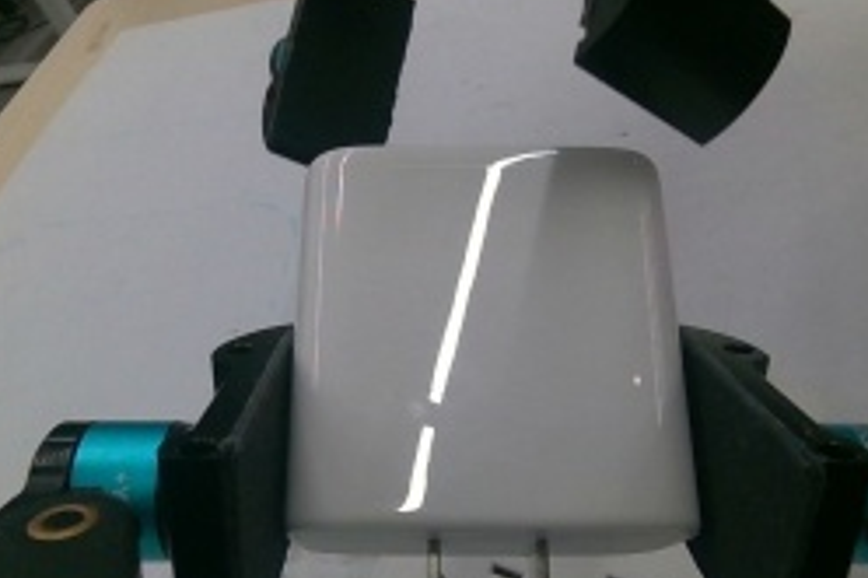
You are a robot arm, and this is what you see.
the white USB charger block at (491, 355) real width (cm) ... 4.9
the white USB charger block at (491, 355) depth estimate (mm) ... 95
